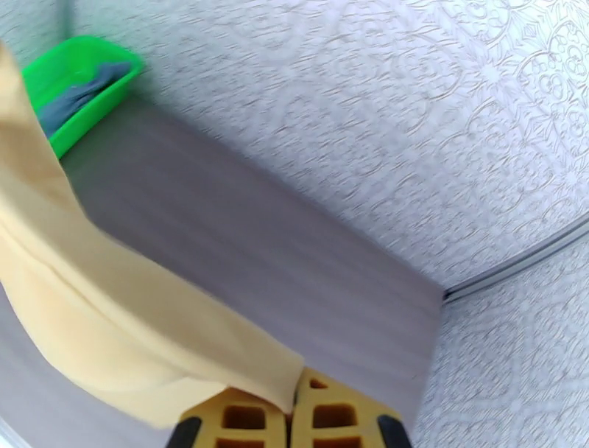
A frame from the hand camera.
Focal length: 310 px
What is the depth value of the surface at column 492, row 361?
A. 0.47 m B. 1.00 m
A
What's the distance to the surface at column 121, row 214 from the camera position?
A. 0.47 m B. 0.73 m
A
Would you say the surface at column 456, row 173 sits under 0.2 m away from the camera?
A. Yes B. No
B
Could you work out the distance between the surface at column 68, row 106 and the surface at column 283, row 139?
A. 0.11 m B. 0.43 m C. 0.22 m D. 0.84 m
B
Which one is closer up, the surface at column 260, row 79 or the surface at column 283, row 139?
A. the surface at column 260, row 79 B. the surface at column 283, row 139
A
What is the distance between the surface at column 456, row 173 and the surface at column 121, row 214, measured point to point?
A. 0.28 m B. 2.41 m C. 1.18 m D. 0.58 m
D
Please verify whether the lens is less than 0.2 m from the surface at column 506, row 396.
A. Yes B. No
B
